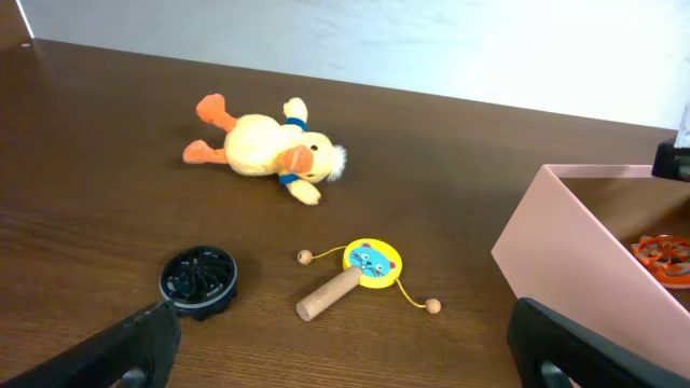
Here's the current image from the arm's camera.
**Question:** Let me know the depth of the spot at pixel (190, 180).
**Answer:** approximately 35.4 centimetres

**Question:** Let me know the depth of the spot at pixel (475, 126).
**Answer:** approximately 52.7 centimetres

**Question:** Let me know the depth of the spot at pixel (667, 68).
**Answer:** approximately 54.8 centimetres

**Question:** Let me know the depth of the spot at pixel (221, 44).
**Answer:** approximately 57.5 centimetres

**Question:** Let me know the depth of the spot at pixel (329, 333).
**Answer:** approximately 24.7 centimetres

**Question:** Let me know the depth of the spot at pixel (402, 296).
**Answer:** approximately 27.9 centimetres

